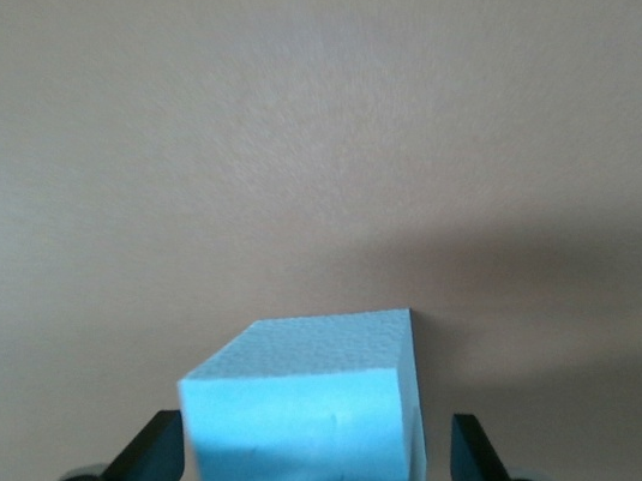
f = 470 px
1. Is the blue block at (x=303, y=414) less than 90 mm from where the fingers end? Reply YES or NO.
YES.
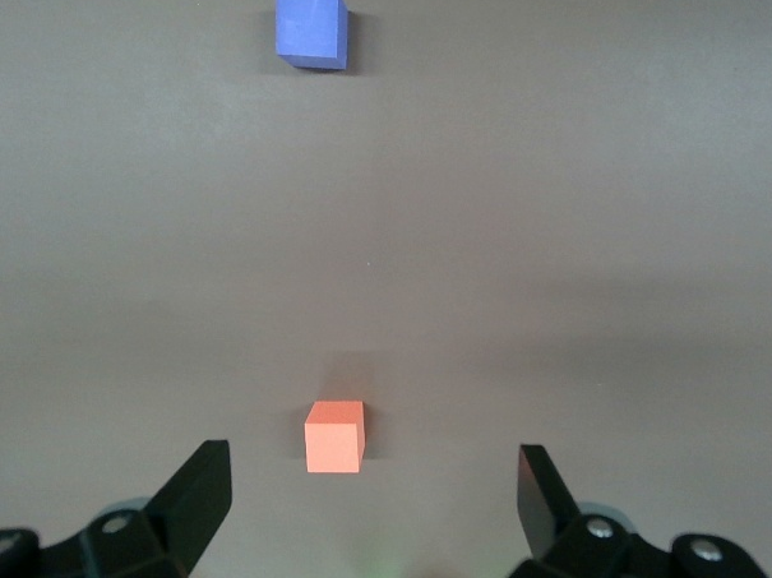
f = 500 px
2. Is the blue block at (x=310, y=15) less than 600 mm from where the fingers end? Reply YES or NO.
YES.
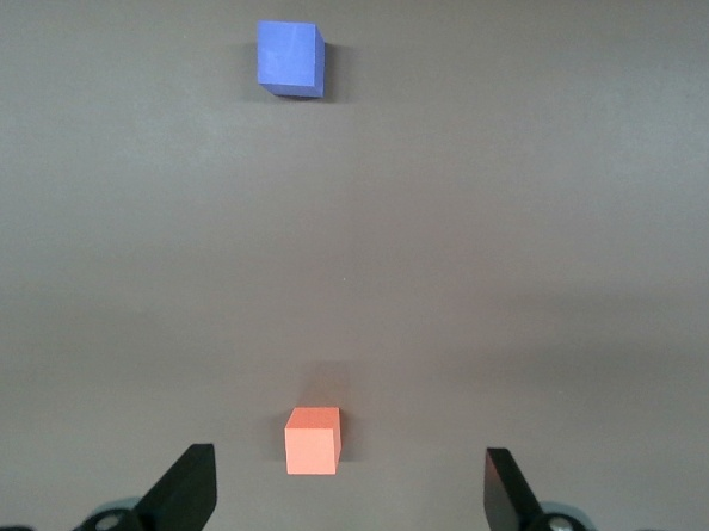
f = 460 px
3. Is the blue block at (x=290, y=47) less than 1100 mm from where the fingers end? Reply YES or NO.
YES.
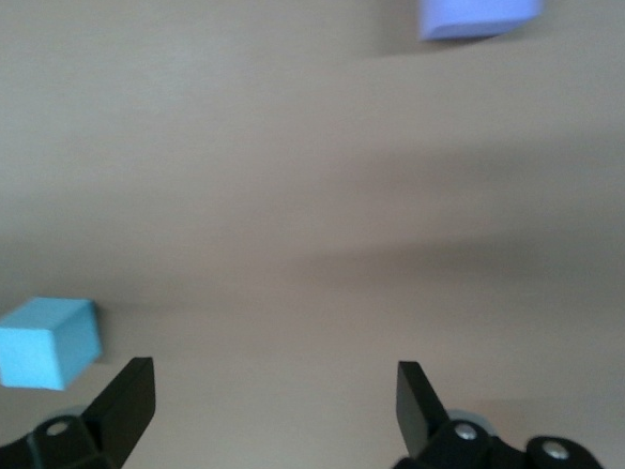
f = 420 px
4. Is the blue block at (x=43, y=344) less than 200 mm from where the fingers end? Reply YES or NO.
NO.
